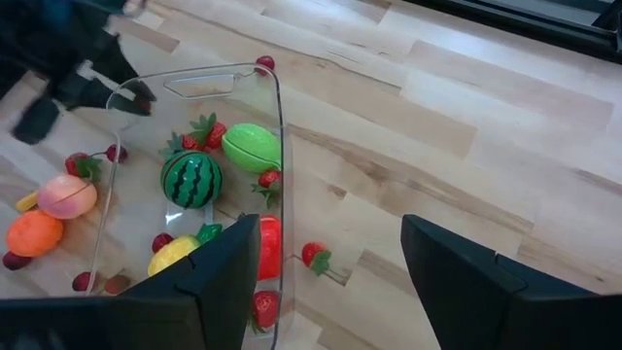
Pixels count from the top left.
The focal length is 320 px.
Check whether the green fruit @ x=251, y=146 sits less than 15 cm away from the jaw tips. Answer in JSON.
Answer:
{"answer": false}
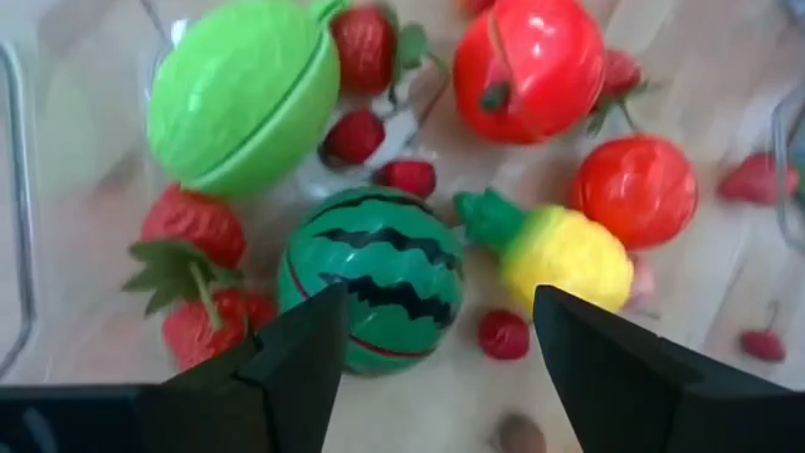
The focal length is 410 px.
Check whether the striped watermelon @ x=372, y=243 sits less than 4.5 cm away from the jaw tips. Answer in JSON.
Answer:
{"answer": true}
